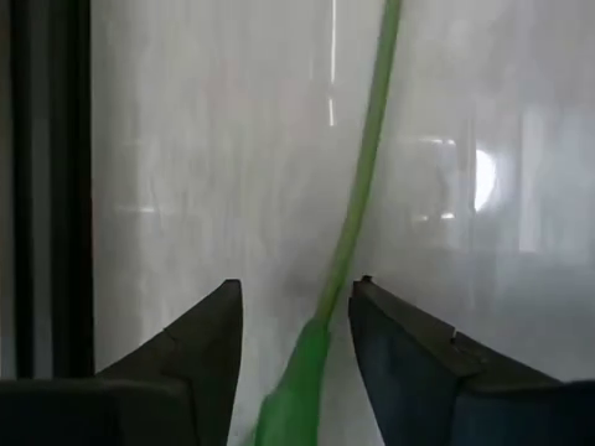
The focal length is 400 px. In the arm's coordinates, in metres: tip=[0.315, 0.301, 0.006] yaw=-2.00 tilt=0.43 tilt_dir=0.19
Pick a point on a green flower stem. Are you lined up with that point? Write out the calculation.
Green flower stem: pixel (356, 211)
Where the gripper would land: (304, 290)
Error right in the image: about 0.016 m
Error up in the image: about 0.024 m
Image right, in the arm's axes = (cos(yaw), sin(yaw)) = (cos(-2.00), sin(-2.00)) = (-0.416, -0.909)
Image up, in the arm's axes = (-sin(yaw), cos(yaw)) = (0.909, -0.416)
Move = error right * image right + error up * image up = 0.016 * (-0.416, -0.909) + 0.024 * (0.909, -0.416) = (0.015, -0.025) m
New position = tip + move = (0.315, 0.301) + (0.015, -0.025) = (0.330, 0.276) m
Length of the move = sqrt(0.015^2 + (-0.025)^2) = 0.029 m
Lined up (within 0.02 m)? 0.029 >= 0.02, so no
